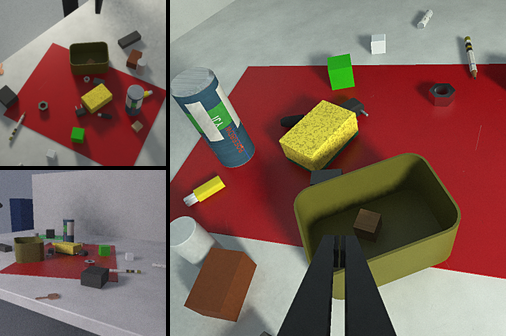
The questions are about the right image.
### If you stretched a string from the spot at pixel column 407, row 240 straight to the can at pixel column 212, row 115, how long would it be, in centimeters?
26.4 cm

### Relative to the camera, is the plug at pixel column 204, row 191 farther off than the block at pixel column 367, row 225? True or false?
True

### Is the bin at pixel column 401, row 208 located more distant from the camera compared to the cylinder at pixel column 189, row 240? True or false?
True

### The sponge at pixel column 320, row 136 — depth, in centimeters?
39.3 cm

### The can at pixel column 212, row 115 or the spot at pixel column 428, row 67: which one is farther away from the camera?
The spot at pixel column 428, row 67

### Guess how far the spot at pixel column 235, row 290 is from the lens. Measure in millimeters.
305 mm

